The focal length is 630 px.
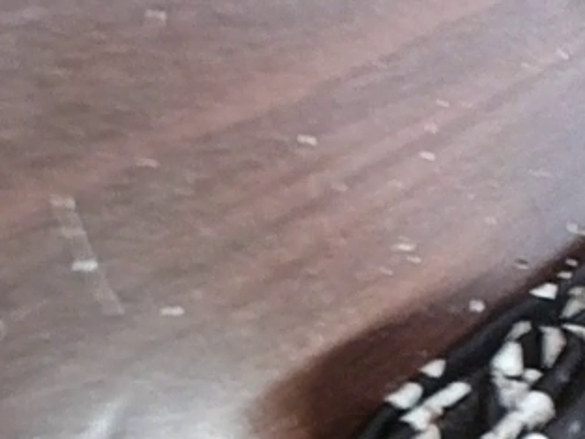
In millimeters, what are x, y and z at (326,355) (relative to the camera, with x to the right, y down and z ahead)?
(6, 24, 109)

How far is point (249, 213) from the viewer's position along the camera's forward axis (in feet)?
0.334

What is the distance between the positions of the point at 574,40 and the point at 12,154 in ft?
0.584

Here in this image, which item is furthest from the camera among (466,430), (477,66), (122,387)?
(477,66)

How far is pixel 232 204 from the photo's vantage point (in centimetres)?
10.0

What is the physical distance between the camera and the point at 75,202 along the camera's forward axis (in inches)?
3.29

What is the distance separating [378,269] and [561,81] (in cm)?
10.2

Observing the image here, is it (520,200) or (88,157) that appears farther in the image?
(520,200)

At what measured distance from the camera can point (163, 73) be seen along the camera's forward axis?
9.5 cm

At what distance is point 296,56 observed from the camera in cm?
11.2

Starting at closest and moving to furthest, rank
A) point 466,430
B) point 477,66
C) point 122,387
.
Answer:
1. point 122,387
2. point 466,430
3. point 477,66

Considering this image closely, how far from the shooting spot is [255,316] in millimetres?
100

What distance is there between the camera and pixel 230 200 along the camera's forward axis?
0.327 feet

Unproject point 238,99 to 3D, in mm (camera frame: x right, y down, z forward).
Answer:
(-9, -20, 103)

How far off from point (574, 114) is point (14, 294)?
167 millimetres

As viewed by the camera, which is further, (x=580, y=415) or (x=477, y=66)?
(x=477, y=66)

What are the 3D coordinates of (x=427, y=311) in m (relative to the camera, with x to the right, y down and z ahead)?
(0.028, 0.018, 0.126)

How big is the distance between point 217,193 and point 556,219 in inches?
4.26

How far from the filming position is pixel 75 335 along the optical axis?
0.081 metres

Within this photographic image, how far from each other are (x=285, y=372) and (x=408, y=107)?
0.062m

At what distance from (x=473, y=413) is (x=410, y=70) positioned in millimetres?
72

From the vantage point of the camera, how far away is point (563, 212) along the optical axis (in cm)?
16.9

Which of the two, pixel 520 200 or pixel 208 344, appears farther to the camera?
pixel 520 200
